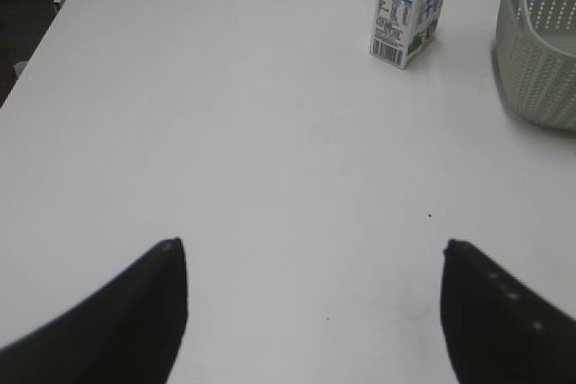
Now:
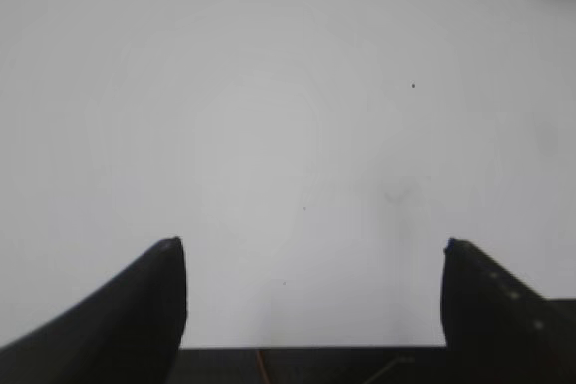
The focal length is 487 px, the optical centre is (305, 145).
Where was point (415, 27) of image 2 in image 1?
[430, 168]
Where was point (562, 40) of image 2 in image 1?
[560, 189]
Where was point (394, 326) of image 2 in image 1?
out of view
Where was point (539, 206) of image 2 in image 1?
hidden
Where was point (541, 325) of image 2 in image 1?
on the gripper
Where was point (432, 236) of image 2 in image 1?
hidden
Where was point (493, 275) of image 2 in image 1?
on the gripper
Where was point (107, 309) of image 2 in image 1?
on the gripper
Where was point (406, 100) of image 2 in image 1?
[423, 228]
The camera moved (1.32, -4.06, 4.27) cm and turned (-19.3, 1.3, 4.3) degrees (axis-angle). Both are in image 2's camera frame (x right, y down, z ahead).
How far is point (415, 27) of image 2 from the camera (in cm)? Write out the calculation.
Match in image 1: (430, 168)
Lens distortion: small
Without the rotation = (430, 168) rotated by (19.3, -1.3, -4.3) degrees = (419, -9)
Shift in y = -9 - 27 = -36 px
Pixels from centre = -9 - 145 = -154 px
Depth = (focal length * move down - pixels from centre * move ahead) / shift = (487 * (-4.06) - (-154) * 4.27) / (-36) = (-1977.22 - (-657.58)) / (-36) = -1319.64 / (-36) = 36.7 cm
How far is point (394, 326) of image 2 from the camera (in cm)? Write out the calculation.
Match in image 1: out of view, so can't triangulate
Estimated depth ~ 29.1 cm
